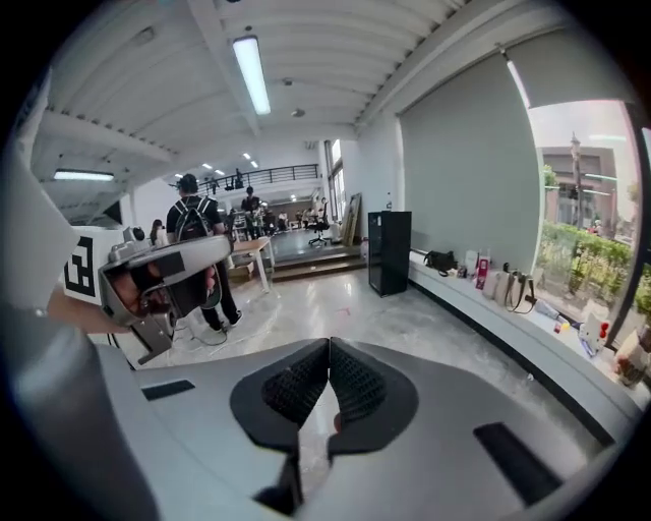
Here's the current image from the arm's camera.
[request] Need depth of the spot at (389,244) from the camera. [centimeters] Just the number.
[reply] 173.0
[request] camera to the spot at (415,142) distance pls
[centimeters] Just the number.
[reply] 163.7
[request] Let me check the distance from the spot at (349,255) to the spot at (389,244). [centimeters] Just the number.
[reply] 138.8
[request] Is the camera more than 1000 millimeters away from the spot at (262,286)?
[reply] yes
